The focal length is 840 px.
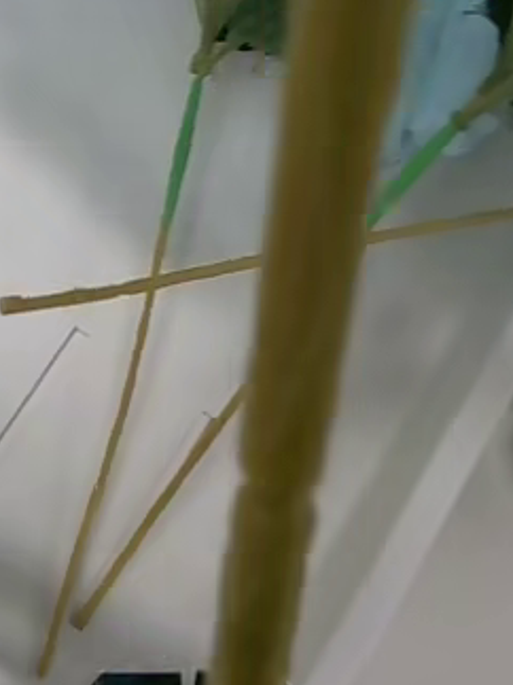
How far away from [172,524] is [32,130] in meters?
0.134

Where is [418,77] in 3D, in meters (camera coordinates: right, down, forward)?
(0.046, -0.076, 0.237)

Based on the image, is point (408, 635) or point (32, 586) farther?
point (408, 635)

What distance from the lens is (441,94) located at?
9.28 inches

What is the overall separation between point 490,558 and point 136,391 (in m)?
0.133

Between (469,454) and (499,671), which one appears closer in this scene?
(469,454)

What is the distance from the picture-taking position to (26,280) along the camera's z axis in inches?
10.11

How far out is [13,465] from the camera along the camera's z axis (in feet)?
0.830

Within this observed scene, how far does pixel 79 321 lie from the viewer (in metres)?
0.260

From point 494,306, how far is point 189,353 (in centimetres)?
10.7

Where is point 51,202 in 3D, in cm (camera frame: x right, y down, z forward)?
(-6.5, -4.5, 26.0)

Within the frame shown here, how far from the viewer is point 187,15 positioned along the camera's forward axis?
274 mm

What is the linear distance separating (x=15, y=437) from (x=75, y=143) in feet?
0.314

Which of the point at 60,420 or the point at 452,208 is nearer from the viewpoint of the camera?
the point at 60,420

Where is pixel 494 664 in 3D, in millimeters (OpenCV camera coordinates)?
(78, 106, 289)

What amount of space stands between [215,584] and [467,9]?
18.6 centimetres

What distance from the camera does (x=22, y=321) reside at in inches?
10.08

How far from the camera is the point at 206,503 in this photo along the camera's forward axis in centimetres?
26.7

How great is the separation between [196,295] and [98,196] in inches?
1.78

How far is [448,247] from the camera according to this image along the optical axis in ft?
0.959

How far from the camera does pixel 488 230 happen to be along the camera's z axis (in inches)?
11.66
